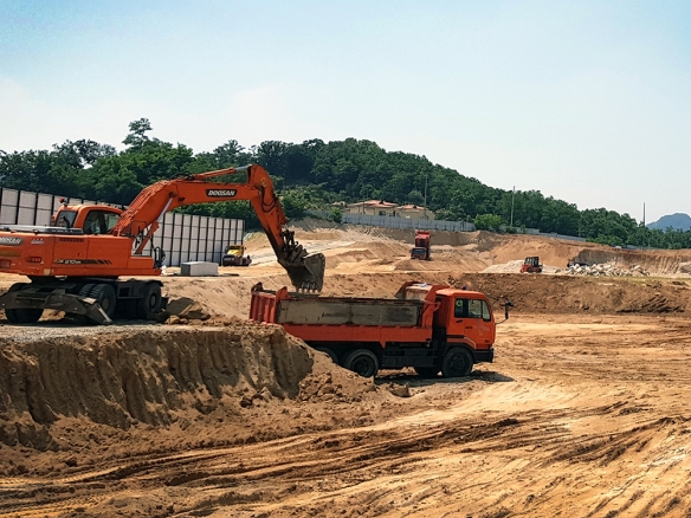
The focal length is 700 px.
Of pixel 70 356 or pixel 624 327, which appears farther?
pixel 624 327

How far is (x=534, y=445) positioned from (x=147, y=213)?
35.6ft

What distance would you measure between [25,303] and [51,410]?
585 centimetres

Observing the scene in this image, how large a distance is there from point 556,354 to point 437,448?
47.6 ft

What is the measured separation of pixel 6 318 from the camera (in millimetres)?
16672

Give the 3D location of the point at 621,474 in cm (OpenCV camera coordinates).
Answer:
(427, 334, 1064)

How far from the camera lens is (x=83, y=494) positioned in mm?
8713

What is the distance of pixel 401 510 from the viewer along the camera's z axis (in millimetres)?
8864

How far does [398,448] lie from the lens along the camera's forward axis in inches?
464

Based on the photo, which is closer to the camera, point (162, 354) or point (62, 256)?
point (162, 354)

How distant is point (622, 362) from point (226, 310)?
15.6 meters

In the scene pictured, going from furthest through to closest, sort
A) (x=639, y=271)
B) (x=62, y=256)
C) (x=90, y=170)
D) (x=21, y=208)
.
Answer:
(x=90, y=170) > (x=639, y=271) > (x=21, y=208) > (x=62, y=256)

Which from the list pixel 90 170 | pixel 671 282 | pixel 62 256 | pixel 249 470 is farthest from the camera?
pixel 90 170

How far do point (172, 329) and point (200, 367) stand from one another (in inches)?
42.4

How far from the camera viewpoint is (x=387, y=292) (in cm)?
4137

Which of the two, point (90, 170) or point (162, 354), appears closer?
point (162, 354)

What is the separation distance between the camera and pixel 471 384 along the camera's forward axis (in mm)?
18180

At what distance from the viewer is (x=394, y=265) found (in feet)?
181

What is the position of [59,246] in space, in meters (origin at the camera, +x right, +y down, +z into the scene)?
(-6.41, -0.28, 15.85)

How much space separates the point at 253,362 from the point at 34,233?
232 inches

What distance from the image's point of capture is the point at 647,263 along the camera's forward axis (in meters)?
73.6

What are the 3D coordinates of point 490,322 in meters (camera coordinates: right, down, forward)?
(4.04, 1.76, 19.27)

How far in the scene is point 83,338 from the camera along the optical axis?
40.1 feet
